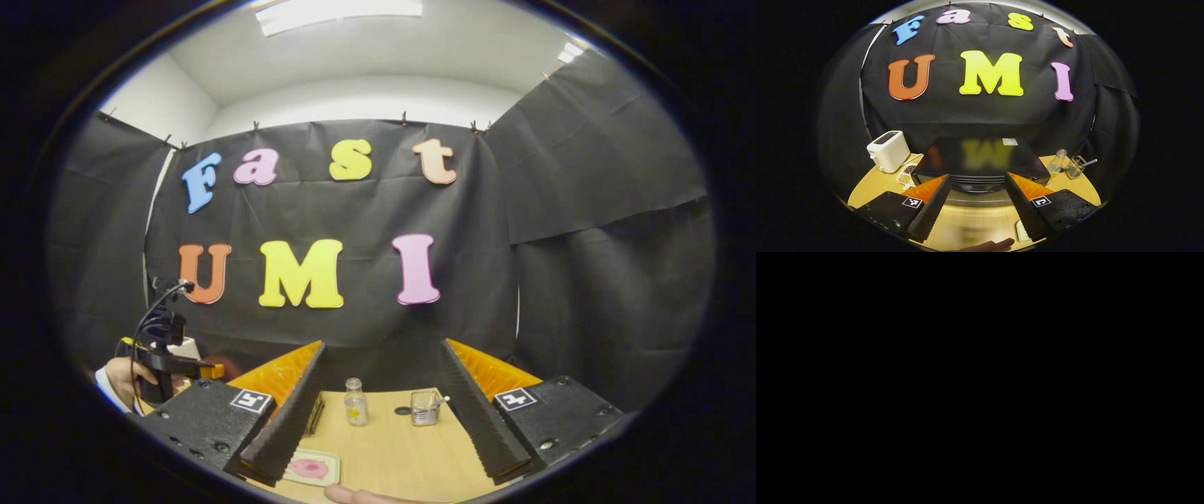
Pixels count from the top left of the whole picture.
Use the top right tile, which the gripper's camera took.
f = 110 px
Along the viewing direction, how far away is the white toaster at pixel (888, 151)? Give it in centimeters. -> I'd estimate 34.7 cm.
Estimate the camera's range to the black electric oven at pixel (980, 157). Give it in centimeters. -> It's about 27.1 cm away.
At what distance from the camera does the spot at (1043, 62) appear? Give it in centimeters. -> That's 45.0 cm.
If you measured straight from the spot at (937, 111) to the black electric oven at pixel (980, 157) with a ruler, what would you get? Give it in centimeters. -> approx 38.2 cm
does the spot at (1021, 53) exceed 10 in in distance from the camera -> Yep
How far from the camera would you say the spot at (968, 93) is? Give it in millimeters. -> 518 mm.
